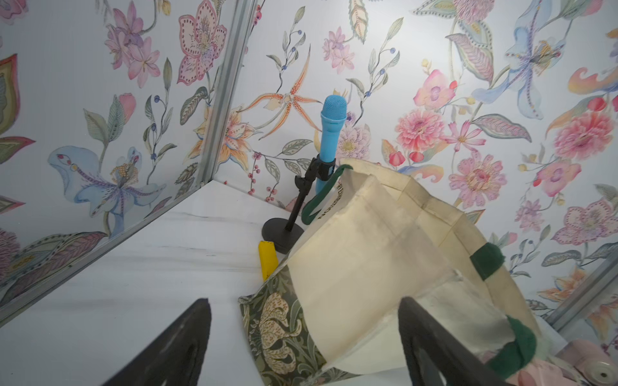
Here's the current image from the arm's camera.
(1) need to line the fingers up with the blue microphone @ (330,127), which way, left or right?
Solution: right
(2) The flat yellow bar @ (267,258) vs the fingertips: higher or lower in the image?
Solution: In the image, the flat yellow bar @ (267,258) appears higher than the fingertips.
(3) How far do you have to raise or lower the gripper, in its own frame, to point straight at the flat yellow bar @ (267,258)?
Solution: Move 0.205 m down.
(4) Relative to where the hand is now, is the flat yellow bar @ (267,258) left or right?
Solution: Left.
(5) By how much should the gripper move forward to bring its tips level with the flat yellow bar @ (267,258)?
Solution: 0.243 m from the fingertips.
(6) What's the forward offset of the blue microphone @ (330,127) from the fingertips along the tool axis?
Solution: 0.343 m ahead.
